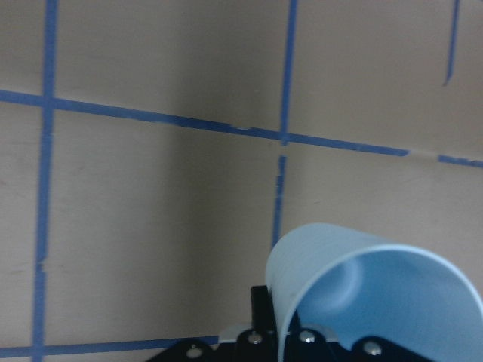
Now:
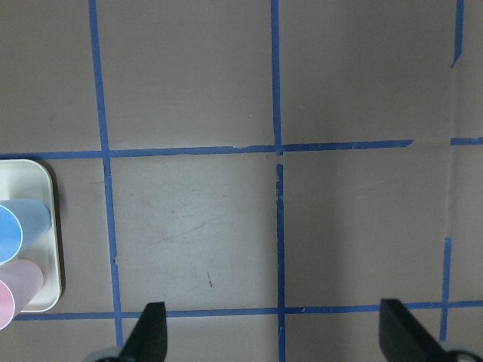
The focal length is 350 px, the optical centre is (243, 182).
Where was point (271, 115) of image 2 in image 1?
[280, 96]
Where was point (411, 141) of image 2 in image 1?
[407, 151]
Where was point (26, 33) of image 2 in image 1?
out of view
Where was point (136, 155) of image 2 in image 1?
[98, 113]
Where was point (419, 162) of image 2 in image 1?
[411, 174]
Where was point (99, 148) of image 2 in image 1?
[39, 93]
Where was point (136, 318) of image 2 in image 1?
[56, 359]
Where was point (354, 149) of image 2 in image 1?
[358, 151]
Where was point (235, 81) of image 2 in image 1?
[245, 45]
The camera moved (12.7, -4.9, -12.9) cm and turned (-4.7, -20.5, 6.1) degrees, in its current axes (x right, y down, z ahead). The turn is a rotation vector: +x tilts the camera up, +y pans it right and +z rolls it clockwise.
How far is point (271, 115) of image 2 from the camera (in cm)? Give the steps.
In image 1: (280, 96)
Lens distortion: small
With the camera's turn undone = (280, 96) rotated by (4.7, 20.5, -6.1) degrees = (408, 42)
Shift in x = 408 - 271 = 137 px
Pixels from centre = 408 - 243 = 165 px
Depth = (focal length * move right - pixels from centre * move ahead) / shift = (350 * 12.7 - 165 * (-12.9)) / 137 = (4445 - (-2128.5)) / 137 = 6573.5 / 137 = 48.0 cm
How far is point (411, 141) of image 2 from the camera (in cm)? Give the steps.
In image 1: (407, 151)
Lens distortion: small
With the camera's turn undone = (407, 151) rotated by (4.7, 20.5, -6.1) degrees = (597, 77)
Shift in x = 597 - 411 = 186 px
Pixels from centre = 597 - 243 = 354 px
Depth = (focal length * move right - pixels from centre * move ahead) / shift = (350 * 12.7 - 354 * (-12.9)) / 186 = (4445 - (-4566.6)) / 186 = 9011.6 / 186 = 48.4 cm
